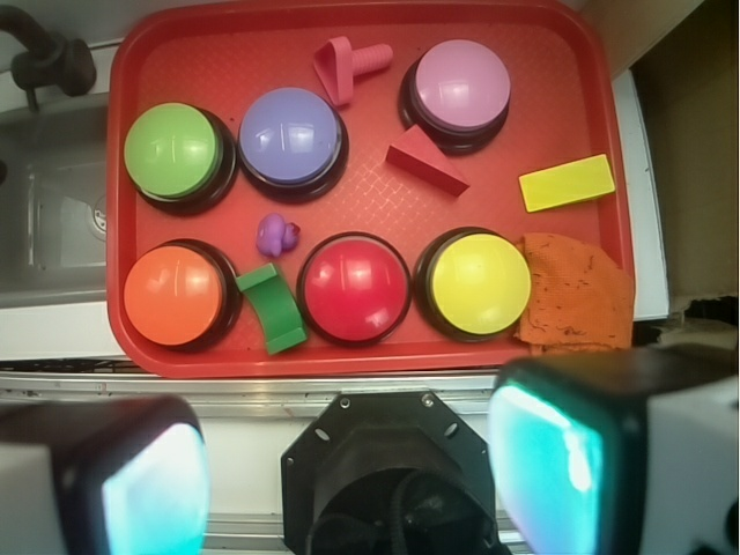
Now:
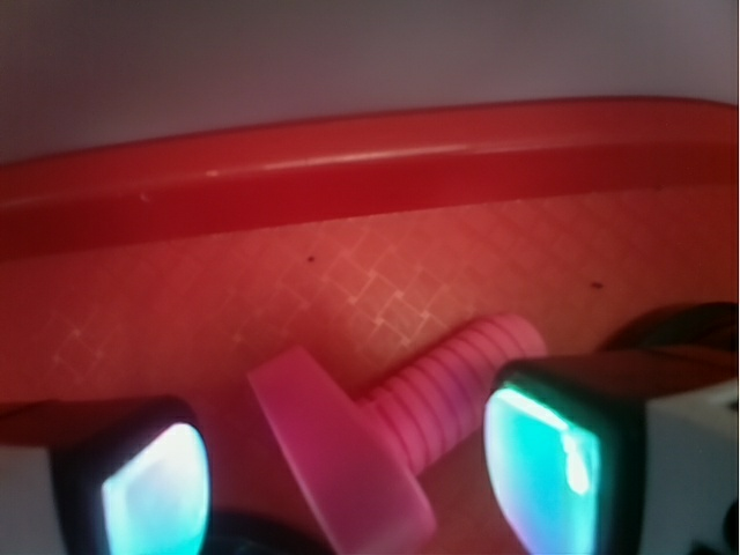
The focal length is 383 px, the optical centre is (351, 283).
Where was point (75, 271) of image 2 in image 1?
[264, 34]
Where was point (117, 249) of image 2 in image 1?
[277, 29]
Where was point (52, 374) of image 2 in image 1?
[254, 62]
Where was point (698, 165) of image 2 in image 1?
[467, 16]
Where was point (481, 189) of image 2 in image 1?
[389, 18]
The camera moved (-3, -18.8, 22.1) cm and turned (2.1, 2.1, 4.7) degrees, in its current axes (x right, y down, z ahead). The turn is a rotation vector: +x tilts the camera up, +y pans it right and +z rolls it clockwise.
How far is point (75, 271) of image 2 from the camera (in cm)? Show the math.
In image 1: (264, 34)
Lens distortion: too large to triangulate
Depth ≈ 9.5 cm
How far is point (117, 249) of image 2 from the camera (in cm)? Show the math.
In image 1: (277, 29)
Lens distortion: too large to triangulate
Depth ≈ 9.6 cm
